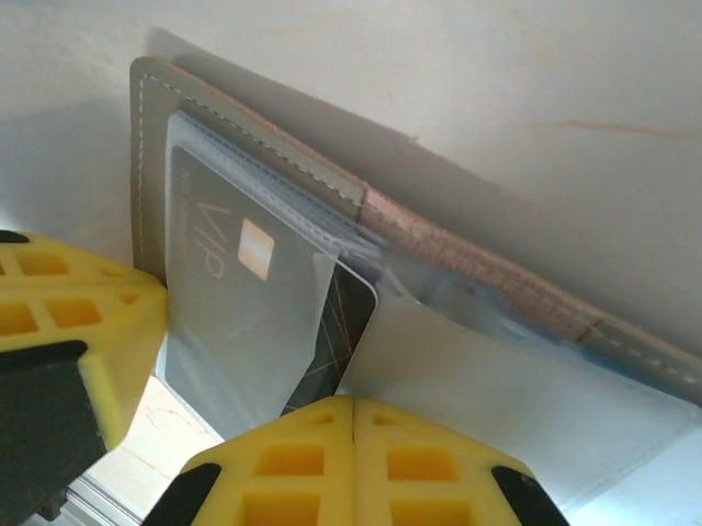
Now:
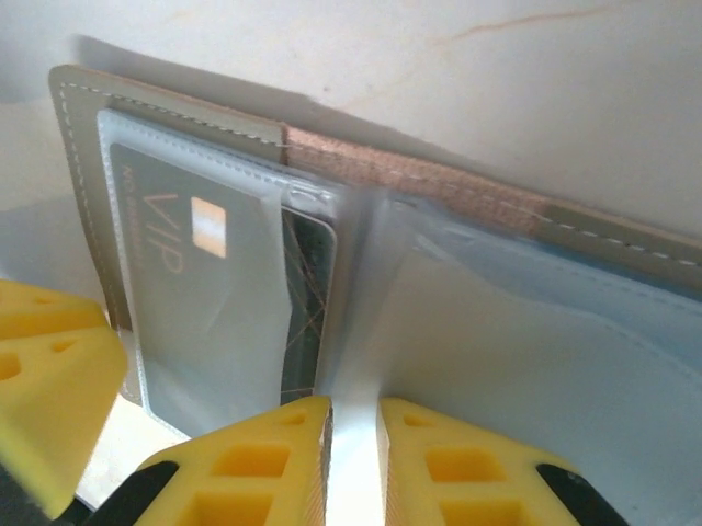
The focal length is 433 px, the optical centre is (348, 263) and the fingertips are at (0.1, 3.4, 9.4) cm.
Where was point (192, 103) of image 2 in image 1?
[277, 135]
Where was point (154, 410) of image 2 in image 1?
[167, 379]
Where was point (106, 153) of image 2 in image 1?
[170, 153]
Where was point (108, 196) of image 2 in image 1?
[164, 188]
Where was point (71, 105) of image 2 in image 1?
[148, 97]
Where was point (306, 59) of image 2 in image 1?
[404, 107]
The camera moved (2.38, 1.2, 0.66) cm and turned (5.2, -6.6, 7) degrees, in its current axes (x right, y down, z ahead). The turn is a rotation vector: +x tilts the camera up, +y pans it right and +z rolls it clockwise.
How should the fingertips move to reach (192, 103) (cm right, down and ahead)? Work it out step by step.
In image 1: (277, 135)
Lens distortion: small
With the camera's turn undone = (277, 135) rotated by (-5.2, 6.6, -7) degrees = (316, 184)
Parallax in x = 316 - 192 = 124 px
Pixels from centre = 316 - 348 = -32 px
Depth = (focal length * move right - pixels from centre * move ahead) / parallax = (433 * 2.38 - (-32) * 0.66) / 124 = (1030.54 - (-21.12)) / 124 = 1051.66 / 124 = 8.5 cm
Right of the camera = (x - centre x) * depth / focal length = (192 - 348) * 8.5 / 433 = -3.1 cm
Down from the camera = (y - centre y) * depth / focal length = (103 - 263) * 8.5 / 433 = -3.1 cm
Offset = (right, down, depth) - fingertips = (-3.1, -3.1, 8.5) - (0.1, 3.4, 9.4) = (-3.2, -6.5, -0.9) cm
Is that point where the fingertips would close? no
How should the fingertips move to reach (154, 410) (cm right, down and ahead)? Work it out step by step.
In image 1: (167, 379)
Lens distortion: small
With the camera's turn undone = (167, 379) rotated by (-5.2, 6.6, -7) degrees = (236, 435)
Parallax in x = 236 - 154 = 82 px
Pixels from centre = 236 - 348 = -112 px
Depth = (focal length * move right - pixels from centre * move ahead) / parallax = (433 * 2.38 - (-112) * 0.66) / 82 = (1030.54 - (-73.92)) / 82 = 1104.46 / 82 = 13.5 cm
Right of the camera = (x - centre x) * depth / focal length = (154 - 348) * 13.5 / 433 = -6.0 cm
Down from the camera = (y - centre y) * depth / focal length = (410 - 263) * 13.5 / 433 = 4.6 cm
Offset = (right, down, depth) - fingertips = (-6.0, 4.6, 13.5) - (0.1, 3.4, 9.4) = (-6.1, 1.2, 4.1) cm
Is that point where the fingertips would close? no
